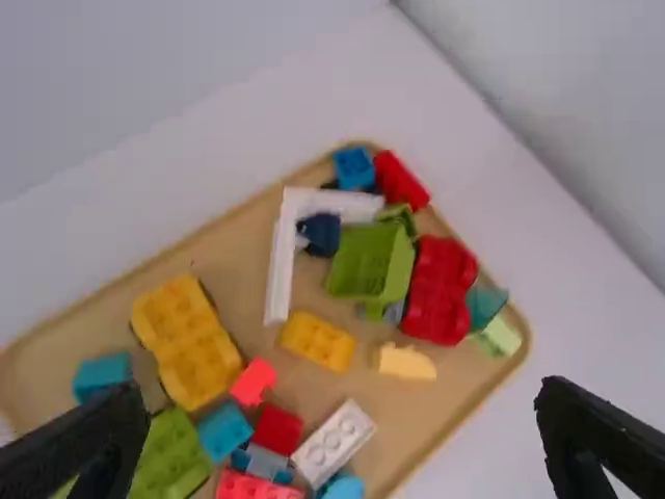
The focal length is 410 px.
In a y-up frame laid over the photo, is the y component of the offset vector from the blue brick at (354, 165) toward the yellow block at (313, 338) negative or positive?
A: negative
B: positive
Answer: A
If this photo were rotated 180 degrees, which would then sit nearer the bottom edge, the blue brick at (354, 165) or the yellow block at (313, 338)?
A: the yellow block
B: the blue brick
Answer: B
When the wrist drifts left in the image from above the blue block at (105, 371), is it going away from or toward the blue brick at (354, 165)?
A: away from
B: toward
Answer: A
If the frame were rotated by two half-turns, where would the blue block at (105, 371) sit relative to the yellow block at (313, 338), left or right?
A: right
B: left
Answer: B
